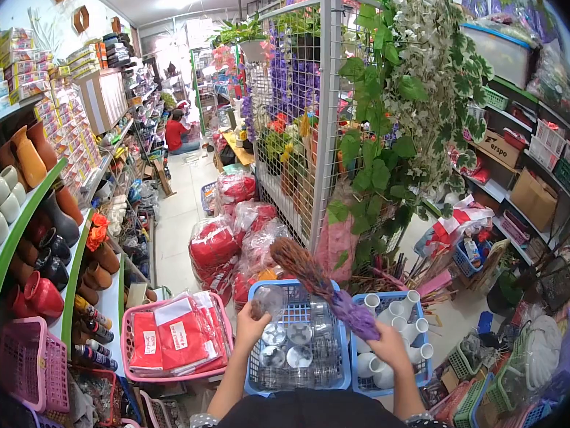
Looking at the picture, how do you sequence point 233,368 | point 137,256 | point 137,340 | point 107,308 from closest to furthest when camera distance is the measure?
point 233,368
point 137,340
point 107,308
point 137,256

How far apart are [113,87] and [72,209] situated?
1714 mm

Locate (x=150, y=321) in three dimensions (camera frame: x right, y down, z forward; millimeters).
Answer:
(-526, 427, 688)

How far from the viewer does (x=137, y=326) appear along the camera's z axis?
0.664m

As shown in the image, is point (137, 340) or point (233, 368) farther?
point (137, 340)

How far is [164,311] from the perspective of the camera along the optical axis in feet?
2.261

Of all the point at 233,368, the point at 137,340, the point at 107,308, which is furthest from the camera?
the point at 107,308

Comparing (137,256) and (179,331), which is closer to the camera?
(179,331)

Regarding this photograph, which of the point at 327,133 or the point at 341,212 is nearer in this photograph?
the point at 327,133

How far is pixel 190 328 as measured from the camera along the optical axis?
0.657 metres

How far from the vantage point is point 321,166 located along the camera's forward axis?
71.5cm

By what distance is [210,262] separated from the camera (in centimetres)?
146.4

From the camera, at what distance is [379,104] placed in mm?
587

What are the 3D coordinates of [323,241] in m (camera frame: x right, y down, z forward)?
(0.159, 0.113, 0.910)

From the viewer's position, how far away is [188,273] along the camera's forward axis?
6.688 ft

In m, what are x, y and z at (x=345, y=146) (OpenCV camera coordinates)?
(0.182, -0.200, 0.627)

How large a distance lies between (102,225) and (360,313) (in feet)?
4.062

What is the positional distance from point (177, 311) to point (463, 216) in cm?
209.6

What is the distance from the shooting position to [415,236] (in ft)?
6.302

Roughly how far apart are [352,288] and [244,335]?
788 millimetres

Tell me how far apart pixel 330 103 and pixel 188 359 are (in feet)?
2.998

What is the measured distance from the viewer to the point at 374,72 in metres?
0.485

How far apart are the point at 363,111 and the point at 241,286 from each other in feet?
3.722
